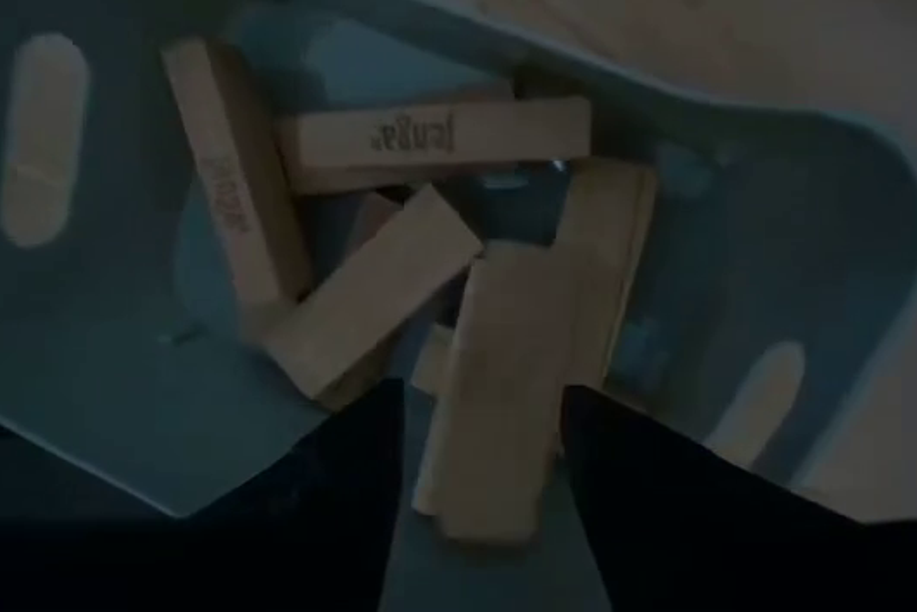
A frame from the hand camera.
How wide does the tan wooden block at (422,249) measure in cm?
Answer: 2.4 centimetres
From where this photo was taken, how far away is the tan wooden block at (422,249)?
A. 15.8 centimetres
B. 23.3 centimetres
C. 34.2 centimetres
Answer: A
